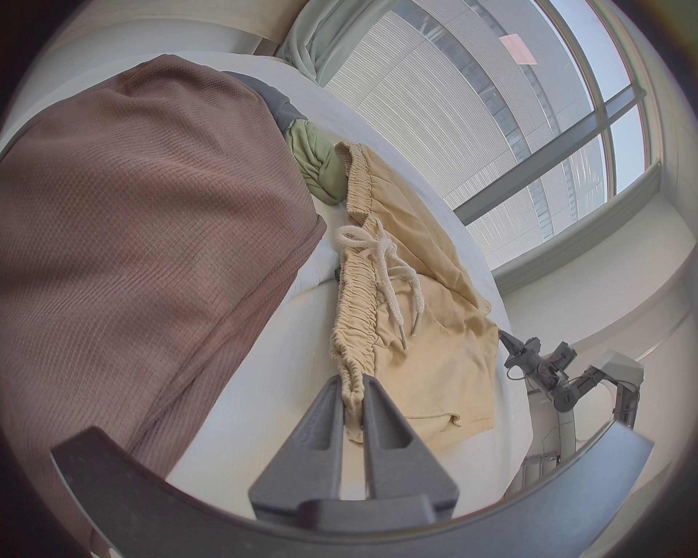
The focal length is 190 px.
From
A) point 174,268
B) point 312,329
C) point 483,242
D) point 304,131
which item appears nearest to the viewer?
point 174,268

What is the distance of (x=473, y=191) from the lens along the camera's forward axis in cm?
120.9

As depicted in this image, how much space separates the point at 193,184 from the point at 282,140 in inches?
4.89

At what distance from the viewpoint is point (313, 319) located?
0.141 metres

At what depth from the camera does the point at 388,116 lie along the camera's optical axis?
2.928ft

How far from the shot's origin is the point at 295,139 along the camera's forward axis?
18.9cm

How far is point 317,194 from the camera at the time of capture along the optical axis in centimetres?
21.9

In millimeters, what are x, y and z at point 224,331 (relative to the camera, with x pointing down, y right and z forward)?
(26, -60, 80)

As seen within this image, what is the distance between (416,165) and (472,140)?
1.398 feet

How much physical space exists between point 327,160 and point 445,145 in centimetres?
125.5

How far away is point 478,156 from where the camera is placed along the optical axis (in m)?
0.988

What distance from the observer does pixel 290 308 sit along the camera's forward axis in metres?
0.133

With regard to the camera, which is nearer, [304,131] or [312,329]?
[312,329]

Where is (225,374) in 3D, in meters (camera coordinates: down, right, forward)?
(0.050, -0.064, 0.082)

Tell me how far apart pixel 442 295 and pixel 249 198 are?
24.9 cm

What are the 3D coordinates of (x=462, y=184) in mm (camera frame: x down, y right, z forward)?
(-708, 857, 1183)

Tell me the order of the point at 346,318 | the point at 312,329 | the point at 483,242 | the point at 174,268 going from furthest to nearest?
the point at 483,242, the point at 312,329, the point at 346,318, the point at 174,268

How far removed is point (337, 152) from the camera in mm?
220

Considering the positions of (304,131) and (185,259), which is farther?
(304,131)

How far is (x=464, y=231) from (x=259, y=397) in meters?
1.293

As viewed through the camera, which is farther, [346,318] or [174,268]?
[346,318]

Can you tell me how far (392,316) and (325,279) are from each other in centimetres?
6.3

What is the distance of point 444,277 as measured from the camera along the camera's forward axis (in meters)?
0.248
